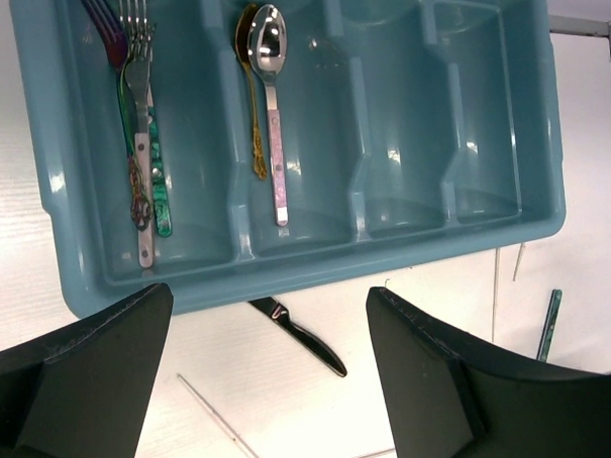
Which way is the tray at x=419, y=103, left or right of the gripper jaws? right
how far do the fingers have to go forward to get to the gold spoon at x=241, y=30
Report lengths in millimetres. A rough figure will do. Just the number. 304
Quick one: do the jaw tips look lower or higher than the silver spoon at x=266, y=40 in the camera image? Lower
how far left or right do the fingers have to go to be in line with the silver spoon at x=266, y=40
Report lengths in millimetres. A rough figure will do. 13 to the left
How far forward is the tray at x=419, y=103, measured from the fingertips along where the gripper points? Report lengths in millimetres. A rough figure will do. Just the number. 319
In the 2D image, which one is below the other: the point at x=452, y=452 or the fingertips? The point at x=452, y=452
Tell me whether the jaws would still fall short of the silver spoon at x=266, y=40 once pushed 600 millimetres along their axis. Nope
